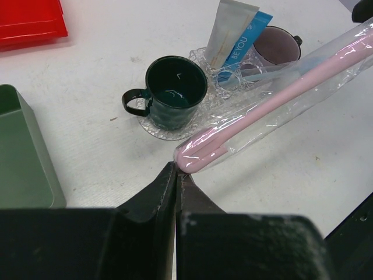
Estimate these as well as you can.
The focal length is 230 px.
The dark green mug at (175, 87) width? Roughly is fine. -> 83 mm
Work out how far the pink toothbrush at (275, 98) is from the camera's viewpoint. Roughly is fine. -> 127 mm
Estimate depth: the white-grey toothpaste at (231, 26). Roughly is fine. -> 296 mm
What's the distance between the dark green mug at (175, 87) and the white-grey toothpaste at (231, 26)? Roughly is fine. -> 133 mm
